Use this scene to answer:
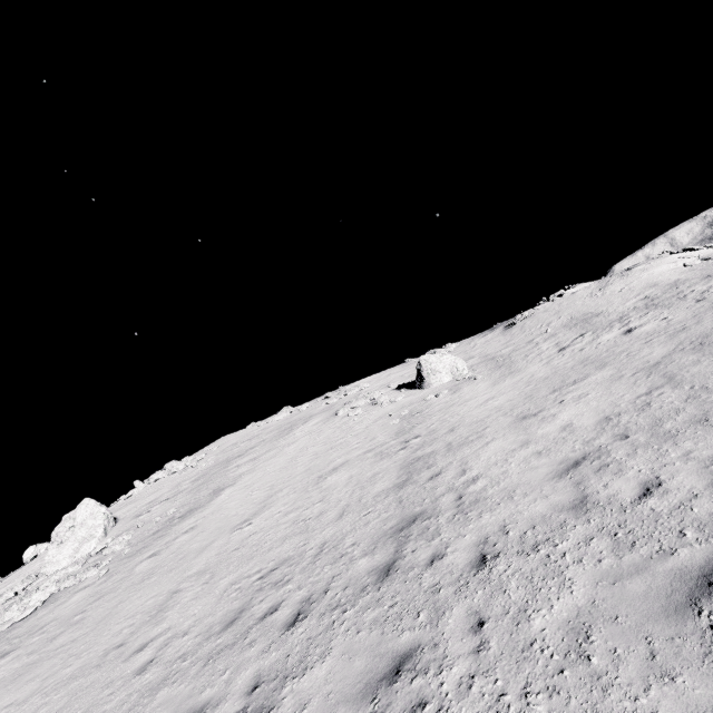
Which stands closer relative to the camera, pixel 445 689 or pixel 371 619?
pixel 445 689

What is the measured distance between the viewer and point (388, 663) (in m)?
5.34

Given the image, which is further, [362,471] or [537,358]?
[537,358]

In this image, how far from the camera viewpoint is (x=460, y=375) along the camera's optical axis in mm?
22609

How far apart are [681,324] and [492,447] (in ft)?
33.0

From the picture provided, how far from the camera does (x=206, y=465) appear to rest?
1076 inches

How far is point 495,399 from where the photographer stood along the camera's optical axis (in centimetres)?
1614

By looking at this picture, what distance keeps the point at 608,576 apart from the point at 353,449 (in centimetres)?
1329

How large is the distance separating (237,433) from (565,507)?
1231 inches

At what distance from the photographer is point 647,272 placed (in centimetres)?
2880

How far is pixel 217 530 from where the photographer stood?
1495 centimetres

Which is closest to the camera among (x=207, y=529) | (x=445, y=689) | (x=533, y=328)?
(x=445, y=689)

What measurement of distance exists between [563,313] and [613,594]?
93.8 feet

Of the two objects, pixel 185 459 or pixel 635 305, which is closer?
pixel 635 305

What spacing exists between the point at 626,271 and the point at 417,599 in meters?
35.9

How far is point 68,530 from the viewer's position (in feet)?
69.5

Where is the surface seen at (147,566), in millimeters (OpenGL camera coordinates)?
(-8528, -8574, -14555)

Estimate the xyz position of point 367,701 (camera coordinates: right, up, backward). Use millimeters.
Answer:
(146, -4745, -4906)

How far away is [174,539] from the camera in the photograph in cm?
1614

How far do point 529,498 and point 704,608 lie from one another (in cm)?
382

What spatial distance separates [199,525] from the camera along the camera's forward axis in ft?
54.0

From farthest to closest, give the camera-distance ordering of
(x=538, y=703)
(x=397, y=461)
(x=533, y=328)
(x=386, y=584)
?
(x=533, y=328)
(x=397, y=461)
(x=386, y=584)
(x=538, y=703)

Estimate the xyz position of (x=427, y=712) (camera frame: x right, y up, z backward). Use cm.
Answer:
(87, -437, -438)
